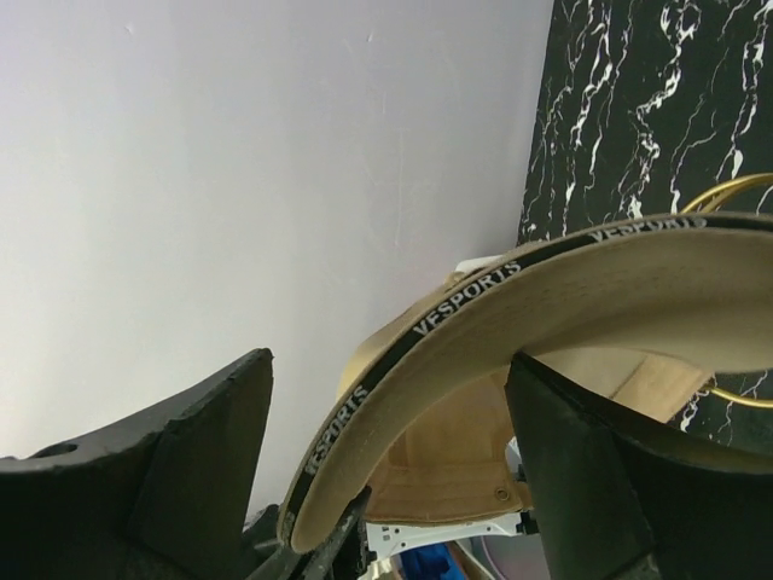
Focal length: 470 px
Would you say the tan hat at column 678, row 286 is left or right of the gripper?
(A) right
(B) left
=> (A)
